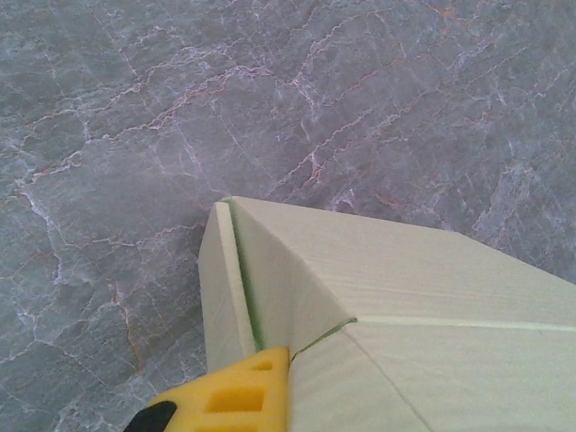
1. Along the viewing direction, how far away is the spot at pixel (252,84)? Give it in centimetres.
20.1
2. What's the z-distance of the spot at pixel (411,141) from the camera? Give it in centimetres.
25.0
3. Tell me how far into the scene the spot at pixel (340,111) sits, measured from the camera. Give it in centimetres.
22.6
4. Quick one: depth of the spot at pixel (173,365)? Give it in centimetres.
16.7
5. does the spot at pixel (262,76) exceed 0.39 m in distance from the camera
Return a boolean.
false
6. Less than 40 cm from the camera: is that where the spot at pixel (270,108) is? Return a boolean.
true
